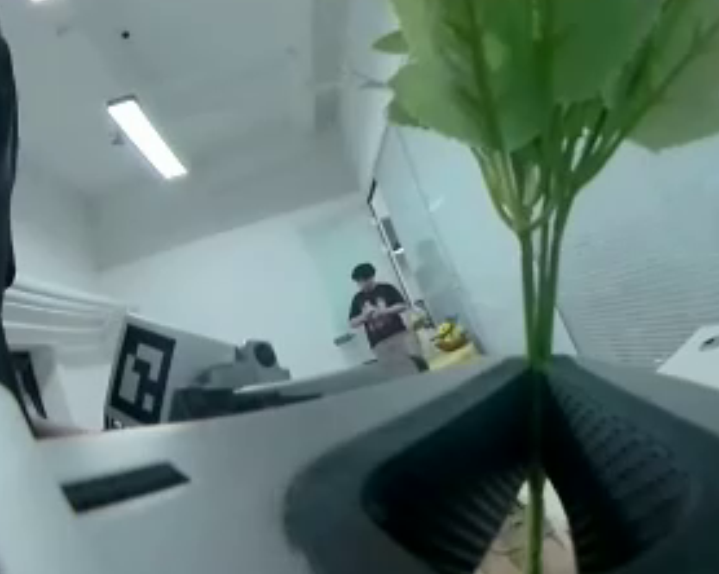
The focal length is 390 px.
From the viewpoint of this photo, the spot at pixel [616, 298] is 107 cm away.
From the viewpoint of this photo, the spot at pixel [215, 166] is 429 cm away.
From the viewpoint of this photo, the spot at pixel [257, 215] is 426 cm away.
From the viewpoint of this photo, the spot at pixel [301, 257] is 420 cm away.
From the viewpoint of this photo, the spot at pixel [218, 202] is 429 cm away.
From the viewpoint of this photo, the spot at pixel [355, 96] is 329 cm away.
